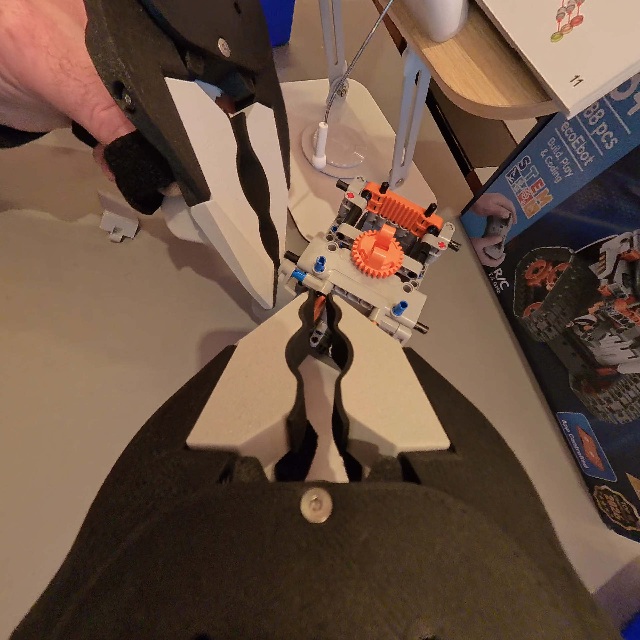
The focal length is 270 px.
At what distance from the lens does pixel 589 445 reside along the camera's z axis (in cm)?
22.3

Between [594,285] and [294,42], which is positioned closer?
[594,285]

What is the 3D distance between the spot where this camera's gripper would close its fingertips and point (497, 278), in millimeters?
221

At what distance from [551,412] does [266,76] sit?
1.120 ft

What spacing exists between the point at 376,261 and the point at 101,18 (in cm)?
12.9

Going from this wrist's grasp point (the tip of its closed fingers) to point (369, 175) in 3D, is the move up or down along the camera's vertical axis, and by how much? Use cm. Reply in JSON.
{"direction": "up", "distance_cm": 14.4}

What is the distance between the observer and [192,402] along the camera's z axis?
0.240 feet

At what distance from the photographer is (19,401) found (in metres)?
0.181

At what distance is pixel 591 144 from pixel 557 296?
10.9 centimetres

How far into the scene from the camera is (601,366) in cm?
20.2

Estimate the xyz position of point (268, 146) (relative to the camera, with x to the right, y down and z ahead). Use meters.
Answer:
(-0.027, -0.091, 0.140)

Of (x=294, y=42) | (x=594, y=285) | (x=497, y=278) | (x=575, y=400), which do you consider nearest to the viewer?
(x=594, y=285)

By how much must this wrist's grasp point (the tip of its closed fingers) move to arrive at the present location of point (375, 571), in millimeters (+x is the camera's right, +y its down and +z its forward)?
(8, 54, -111)

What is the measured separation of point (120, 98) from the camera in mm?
93

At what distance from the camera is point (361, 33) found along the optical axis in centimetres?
39.0

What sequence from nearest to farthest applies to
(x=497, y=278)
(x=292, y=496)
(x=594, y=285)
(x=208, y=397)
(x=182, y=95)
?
(x=292, y=496) < (x=208, y=397) < (x=182, y=95) < (x=594, y=285) < (x=497, y=278)

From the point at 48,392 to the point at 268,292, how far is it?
0.176 meters

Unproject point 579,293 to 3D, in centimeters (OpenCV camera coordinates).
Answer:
(19.9, -2.1, 20.6)

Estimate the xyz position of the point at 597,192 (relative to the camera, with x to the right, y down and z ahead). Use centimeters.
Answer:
(19.0, -8.7, 18.4)

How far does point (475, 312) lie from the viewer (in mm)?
272

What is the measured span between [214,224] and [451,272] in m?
0.247

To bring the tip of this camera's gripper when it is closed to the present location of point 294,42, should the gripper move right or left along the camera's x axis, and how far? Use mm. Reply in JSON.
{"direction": "left", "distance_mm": 34}

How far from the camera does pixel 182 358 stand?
0.685 feet

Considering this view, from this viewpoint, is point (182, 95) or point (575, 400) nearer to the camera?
point (182, 95)

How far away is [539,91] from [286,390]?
15.0 cm

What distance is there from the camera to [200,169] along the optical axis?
0.351 ft

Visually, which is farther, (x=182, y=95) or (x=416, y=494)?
(x=182, y=95)
